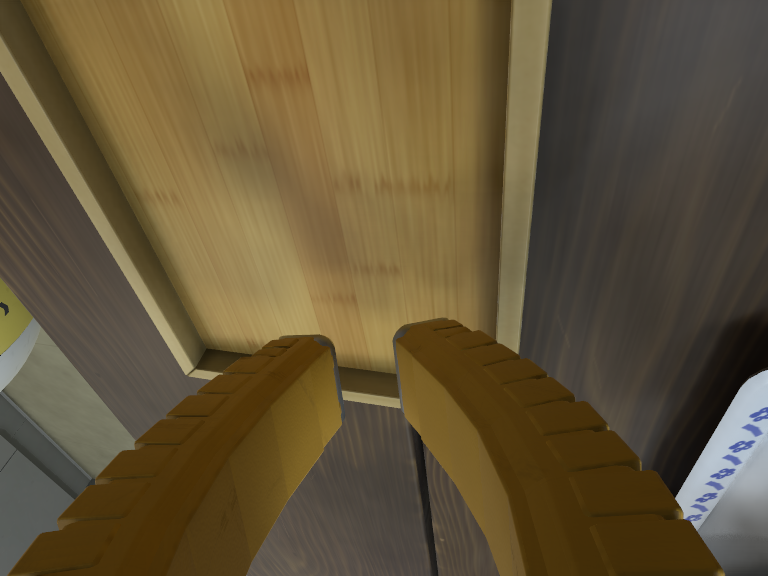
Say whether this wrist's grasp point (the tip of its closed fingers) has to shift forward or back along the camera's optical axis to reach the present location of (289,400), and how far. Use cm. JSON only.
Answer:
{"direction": "back", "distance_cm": 3.1}

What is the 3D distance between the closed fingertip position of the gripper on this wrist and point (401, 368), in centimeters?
1.4

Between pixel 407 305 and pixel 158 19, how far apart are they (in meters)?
0.12

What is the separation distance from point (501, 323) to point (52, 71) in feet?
0.52

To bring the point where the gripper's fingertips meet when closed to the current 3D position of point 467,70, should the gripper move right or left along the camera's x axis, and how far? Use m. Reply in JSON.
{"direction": "right", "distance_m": 0.025}

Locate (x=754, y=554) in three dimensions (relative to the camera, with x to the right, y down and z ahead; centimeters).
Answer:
(18.9, 13.6, 28.6)

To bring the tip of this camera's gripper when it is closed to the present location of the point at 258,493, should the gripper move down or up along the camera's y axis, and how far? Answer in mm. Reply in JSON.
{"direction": "down", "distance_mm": 18}

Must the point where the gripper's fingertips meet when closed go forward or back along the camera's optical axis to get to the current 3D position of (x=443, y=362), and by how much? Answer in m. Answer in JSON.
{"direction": "back", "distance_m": 0.031}

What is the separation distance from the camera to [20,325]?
1.235ft

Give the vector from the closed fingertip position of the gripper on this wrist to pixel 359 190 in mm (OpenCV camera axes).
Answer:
(-3, -56, 7)

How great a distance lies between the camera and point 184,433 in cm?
11.3

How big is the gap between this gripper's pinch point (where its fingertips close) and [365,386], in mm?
73

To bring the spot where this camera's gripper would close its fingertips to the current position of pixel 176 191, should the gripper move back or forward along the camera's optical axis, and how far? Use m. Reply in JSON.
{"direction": "forward", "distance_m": 0.027}

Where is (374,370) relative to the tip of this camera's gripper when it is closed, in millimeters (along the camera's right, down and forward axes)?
(0, 10, 76)

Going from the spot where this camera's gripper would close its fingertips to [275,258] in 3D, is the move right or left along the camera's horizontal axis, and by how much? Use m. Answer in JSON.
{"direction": "left", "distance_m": 0.035}

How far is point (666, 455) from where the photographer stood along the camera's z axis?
249 mm

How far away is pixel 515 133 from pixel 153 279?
0.505ft

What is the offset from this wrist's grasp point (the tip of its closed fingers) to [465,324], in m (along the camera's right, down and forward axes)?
(0.035, -0.013, 0.040)

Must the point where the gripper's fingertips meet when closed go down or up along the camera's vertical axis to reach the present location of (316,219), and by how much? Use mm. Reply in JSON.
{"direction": "up", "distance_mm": 49}

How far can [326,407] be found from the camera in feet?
0.51
